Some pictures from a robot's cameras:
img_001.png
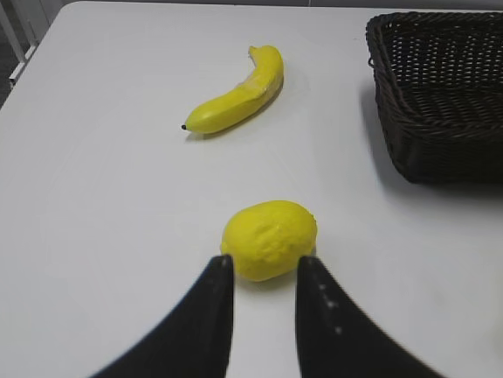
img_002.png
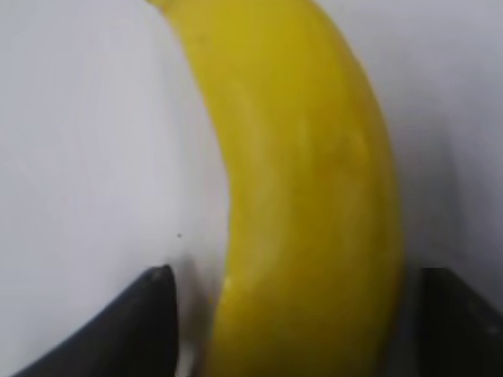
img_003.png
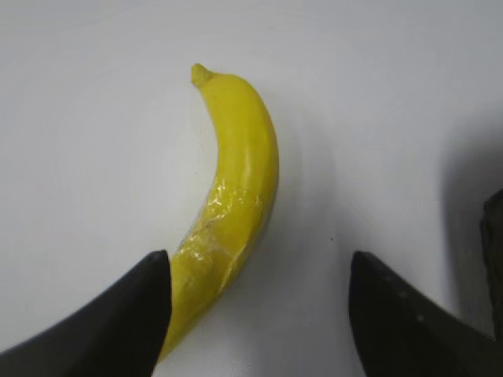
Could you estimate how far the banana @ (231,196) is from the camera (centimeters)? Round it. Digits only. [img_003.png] 20
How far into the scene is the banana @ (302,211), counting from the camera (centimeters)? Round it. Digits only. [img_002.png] 9
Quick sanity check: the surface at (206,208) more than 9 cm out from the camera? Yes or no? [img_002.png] yes
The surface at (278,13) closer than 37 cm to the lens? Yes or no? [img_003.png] yes
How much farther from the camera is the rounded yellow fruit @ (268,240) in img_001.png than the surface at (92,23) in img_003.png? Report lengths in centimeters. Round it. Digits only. 9
